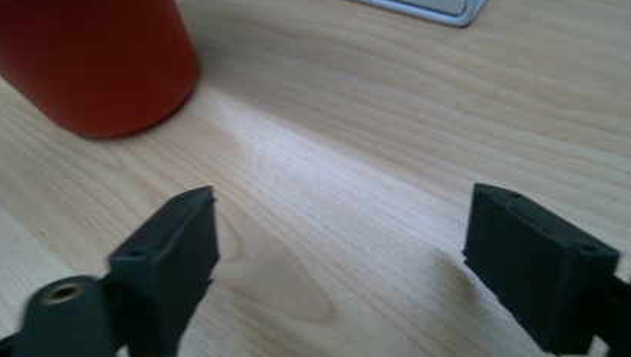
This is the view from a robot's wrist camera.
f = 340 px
| viewer distance to the spot at pixel (x=373, y=190) | 125 mm |
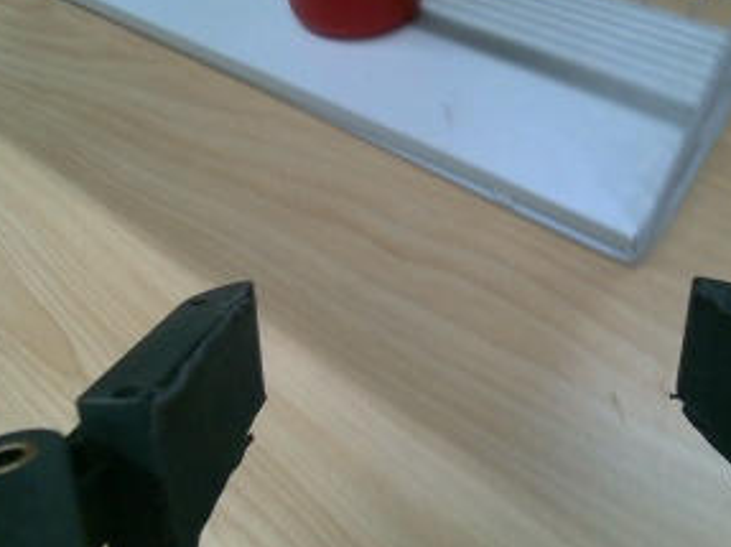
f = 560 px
| viewer distance to the spot at pixel (x=574, y=105) | 245 mm |
